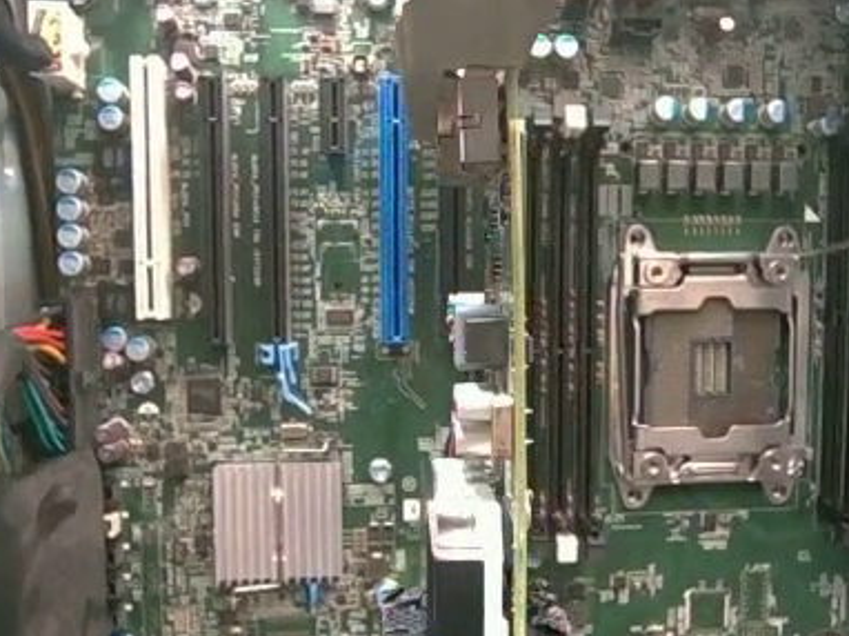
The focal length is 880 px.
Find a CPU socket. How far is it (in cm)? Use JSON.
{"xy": [710, 336], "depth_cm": 31.9}
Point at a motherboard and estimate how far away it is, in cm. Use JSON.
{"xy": [301, 292], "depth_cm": 30.7}
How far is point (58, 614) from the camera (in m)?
0.24
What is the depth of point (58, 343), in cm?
27.4
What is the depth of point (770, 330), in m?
0.32
